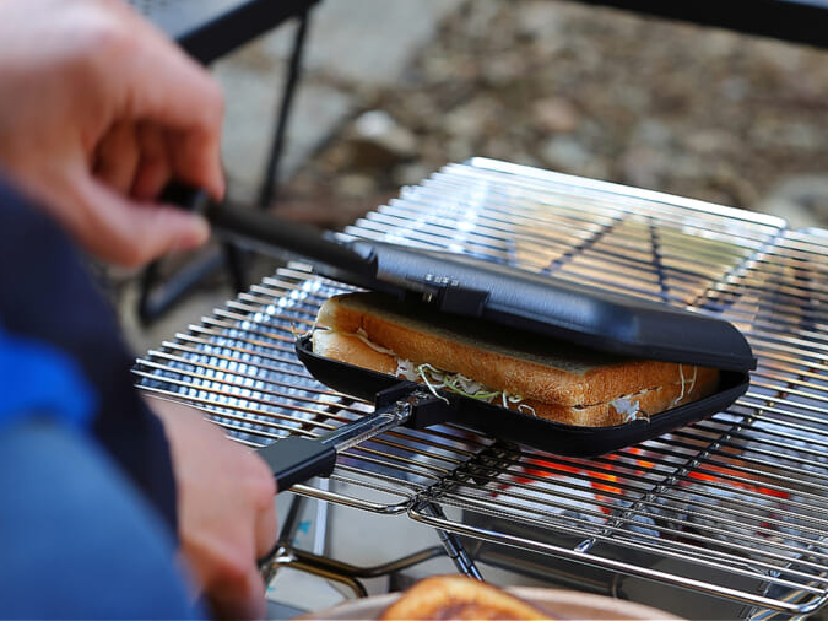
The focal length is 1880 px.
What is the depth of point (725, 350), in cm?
66.2
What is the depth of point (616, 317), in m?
0.629
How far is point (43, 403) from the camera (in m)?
0.446
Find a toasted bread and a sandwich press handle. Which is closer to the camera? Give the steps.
Toasted bread: at (504, 363), depth ≈ 66.1 cm
Sandwich press handle: at (276, 236), depth ≈ 55.0 cm
Depths: 55.0 < 66.1
Closer: sandwich press handle
